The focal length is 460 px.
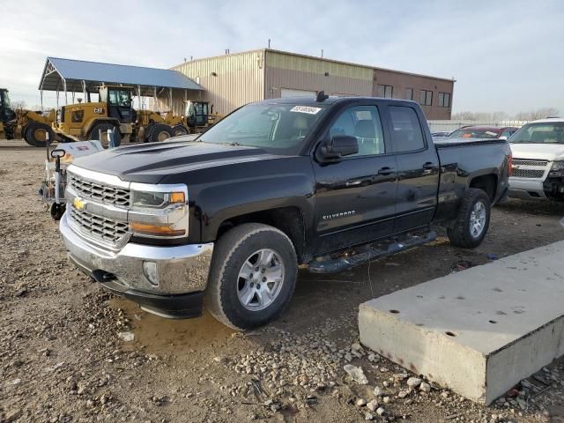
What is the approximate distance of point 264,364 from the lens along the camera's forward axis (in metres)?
3.26

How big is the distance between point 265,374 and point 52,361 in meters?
1.48

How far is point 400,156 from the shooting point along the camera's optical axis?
15.7 feet

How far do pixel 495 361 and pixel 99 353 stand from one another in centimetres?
266

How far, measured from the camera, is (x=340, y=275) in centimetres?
512

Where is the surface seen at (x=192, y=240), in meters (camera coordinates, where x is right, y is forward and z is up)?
(-0.61, 3.17, -0.20)

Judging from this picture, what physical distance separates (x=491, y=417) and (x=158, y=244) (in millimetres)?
2330

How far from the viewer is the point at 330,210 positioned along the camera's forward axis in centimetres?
406

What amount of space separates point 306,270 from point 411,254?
63.4 inches

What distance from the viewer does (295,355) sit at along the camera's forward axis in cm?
339

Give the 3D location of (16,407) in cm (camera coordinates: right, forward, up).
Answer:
(-155, 269, -114)

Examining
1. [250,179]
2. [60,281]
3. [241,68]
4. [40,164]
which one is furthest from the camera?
[241,68]

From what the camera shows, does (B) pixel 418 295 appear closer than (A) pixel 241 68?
Yes

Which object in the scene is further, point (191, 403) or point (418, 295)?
point (418, 295)

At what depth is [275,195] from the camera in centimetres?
361

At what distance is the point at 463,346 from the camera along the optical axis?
2840mm

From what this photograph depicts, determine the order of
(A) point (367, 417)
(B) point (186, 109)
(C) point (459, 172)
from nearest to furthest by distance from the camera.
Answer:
(A) point (367, 417)
(C) point (459, 172)
(B) point (186, 109)

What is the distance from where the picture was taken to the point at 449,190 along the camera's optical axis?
18.0 feet

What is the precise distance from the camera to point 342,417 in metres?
2.73

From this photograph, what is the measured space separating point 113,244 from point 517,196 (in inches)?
322

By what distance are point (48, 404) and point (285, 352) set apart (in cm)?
157

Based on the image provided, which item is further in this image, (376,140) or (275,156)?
(376,140)

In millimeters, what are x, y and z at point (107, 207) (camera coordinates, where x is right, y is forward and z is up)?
(-1263, 3336, 29)
